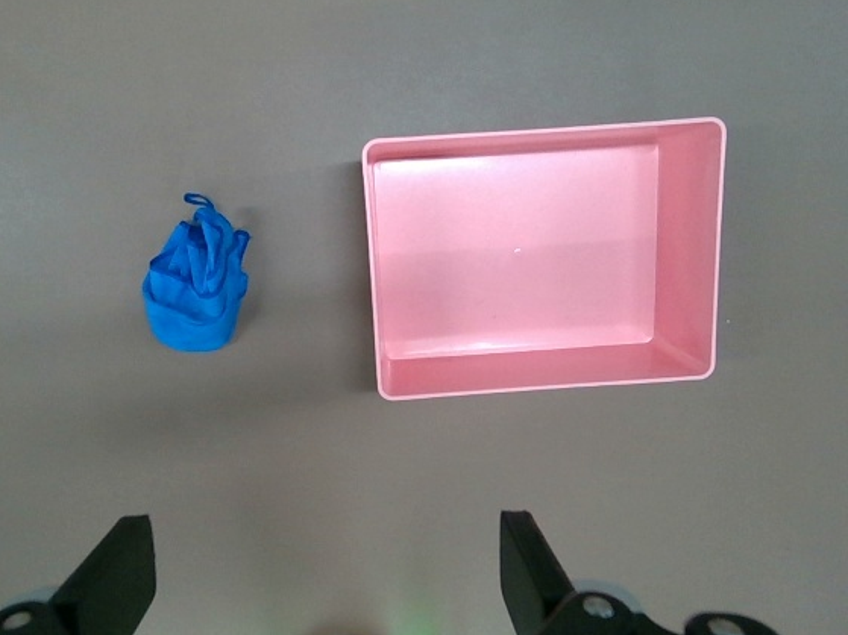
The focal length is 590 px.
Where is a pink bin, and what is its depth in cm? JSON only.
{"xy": [546, 258], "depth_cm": 62.7}
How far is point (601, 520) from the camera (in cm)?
68.9
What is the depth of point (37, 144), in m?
0.607
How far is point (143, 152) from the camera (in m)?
0.608
